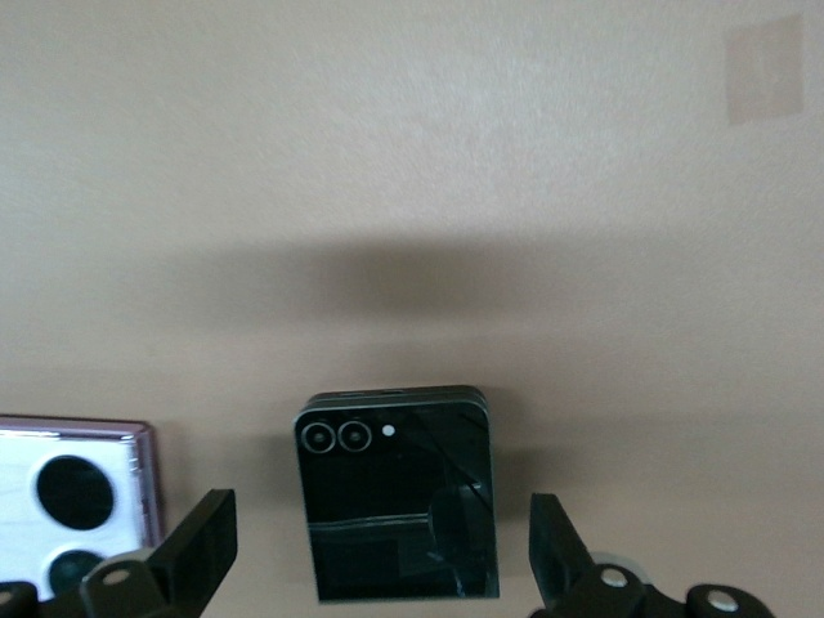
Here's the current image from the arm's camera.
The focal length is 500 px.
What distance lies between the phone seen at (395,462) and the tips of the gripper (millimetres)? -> 18
